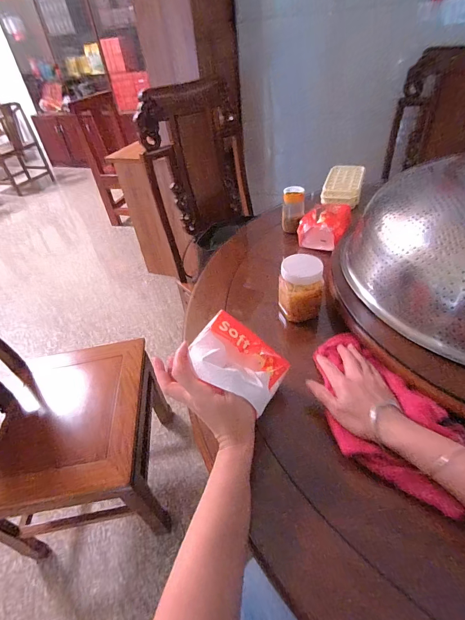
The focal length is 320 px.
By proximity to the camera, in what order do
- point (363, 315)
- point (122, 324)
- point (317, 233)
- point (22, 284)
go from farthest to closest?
point (22, 284), point (122, 324), point (317, 233), point (363, 315)

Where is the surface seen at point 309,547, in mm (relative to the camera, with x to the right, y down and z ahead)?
(83, 254, 337)

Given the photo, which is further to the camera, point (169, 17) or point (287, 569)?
point (169, 17)

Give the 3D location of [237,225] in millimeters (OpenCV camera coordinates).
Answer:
(23, -360, 1340)

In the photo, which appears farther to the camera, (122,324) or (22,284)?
(22,284)

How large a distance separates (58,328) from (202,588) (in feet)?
5.959

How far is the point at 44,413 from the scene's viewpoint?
3.149 feet

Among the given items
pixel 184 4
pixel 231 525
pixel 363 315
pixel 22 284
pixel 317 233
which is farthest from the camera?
pixel 22 284

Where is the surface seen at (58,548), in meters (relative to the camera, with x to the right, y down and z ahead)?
(-0.565, 0.775, 1.023)

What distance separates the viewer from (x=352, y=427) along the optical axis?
38.6cm

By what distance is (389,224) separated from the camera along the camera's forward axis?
50.2 centimetres

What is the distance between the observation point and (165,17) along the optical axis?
45.32 inches

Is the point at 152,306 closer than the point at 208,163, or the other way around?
the point at 208,163

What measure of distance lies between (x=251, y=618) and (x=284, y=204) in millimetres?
819

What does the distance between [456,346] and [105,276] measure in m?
2.135

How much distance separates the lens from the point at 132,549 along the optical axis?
3.275 feet

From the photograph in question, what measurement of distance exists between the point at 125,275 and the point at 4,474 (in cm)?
148.3

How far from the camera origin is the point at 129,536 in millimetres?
1025

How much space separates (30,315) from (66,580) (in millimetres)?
1476

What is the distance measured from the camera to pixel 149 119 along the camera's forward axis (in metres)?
0.972

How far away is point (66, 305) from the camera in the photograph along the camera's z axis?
78.37 inches

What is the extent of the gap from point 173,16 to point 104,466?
1481mm

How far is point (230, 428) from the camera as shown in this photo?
0.368 metres
